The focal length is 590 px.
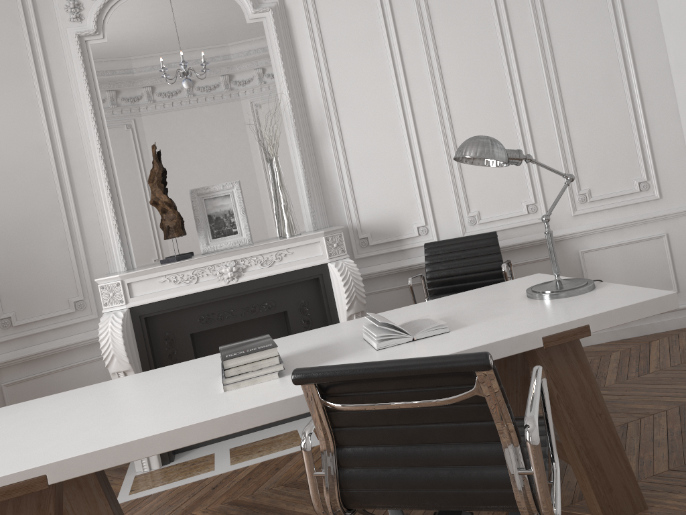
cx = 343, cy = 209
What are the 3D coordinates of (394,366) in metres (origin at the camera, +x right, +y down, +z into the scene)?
(0.11, 0.35, 1.30)

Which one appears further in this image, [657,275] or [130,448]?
[657,275]

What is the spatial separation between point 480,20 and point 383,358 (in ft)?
9.31

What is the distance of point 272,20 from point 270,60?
0.87 ft

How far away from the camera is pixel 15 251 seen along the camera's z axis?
11.7 feet

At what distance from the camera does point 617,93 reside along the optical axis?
4003 mm

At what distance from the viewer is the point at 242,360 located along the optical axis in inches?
78.2

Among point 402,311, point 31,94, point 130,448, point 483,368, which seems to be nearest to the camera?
point 483,368

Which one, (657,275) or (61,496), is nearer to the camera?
(61,496)

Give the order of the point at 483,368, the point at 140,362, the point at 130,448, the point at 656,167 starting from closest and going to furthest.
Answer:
the point at 483,368
the point at 130,448
the point at 140,362
the point at 656,167

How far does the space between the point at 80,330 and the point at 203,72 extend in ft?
6.01

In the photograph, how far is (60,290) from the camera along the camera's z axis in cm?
367

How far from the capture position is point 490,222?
4065 millimetres

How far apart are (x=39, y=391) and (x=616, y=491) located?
125 inches

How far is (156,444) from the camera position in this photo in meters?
1.69

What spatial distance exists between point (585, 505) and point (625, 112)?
270cm

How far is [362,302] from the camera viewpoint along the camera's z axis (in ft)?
12.0

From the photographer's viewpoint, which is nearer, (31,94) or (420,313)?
(420,313)

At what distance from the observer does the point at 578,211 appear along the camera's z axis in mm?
4025

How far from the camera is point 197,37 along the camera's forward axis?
394 centimetres

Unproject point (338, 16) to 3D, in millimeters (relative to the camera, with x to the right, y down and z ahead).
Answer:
(-30, -1333, 4093)

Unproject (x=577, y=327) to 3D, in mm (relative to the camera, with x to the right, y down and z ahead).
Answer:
(785, 396, 1986)

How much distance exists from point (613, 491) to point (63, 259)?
10.6ft
